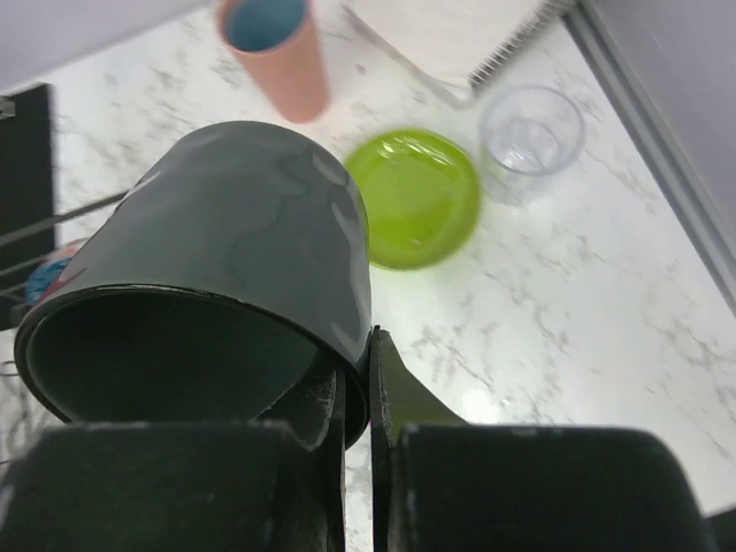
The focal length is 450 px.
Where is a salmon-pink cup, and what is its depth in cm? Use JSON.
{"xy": [276, 51], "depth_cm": 38.0}
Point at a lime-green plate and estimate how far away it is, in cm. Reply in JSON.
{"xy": [420, 196], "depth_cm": 45.4}
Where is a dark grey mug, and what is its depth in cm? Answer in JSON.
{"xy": [253, 265], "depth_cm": 10.2}
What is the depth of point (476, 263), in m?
0.440
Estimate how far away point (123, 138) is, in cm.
53.3
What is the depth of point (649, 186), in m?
0.434
